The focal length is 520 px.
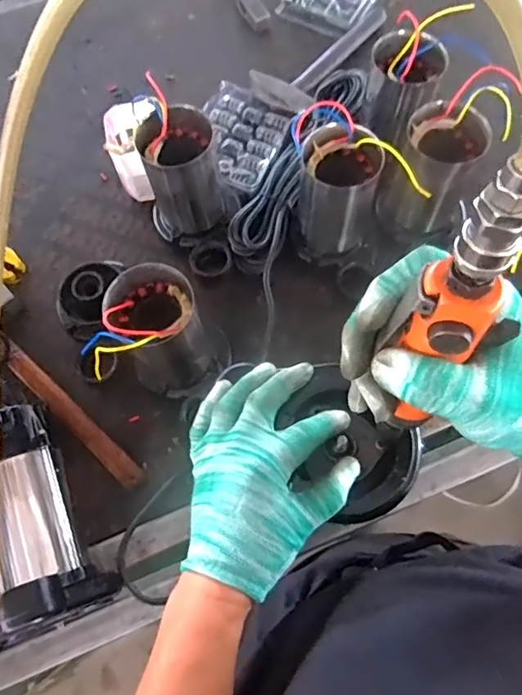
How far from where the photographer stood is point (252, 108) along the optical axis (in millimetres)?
795

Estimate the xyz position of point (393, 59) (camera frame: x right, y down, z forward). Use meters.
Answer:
(0.162, -0.354, 0.640)

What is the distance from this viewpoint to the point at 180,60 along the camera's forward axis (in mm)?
861

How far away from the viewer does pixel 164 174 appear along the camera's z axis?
609mm

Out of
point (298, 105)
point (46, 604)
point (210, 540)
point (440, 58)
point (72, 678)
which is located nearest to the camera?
point (210, 540)

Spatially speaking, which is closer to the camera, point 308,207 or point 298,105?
point 308,207

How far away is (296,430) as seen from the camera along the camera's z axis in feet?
1.250

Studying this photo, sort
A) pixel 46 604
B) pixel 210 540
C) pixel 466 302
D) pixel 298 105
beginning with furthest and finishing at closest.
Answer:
pixel 298 105 → pixel 46 604 → pixel 210 540 → pixel 466 302

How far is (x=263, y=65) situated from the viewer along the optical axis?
88.3 centimetres

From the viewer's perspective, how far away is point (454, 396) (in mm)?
252

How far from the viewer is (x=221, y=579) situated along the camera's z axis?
1.147ft

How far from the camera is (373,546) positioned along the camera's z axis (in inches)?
17.96

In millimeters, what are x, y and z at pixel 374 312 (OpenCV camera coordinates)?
(59, -18, 274)

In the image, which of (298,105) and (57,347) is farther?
(298,105)

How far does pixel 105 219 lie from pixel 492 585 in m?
0.660

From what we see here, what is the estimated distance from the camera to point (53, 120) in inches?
32.09

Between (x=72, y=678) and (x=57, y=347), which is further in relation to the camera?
(x=72, y=678)

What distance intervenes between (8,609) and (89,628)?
0.165 meters

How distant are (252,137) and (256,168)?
63 millimetres

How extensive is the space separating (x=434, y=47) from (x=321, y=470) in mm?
542

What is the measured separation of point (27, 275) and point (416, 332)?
0.627 meters

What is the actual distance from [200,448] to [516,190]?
0.291 meters

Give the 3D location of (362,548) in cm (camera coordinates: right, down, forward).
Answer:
(8.8, 17.5, 45.5)
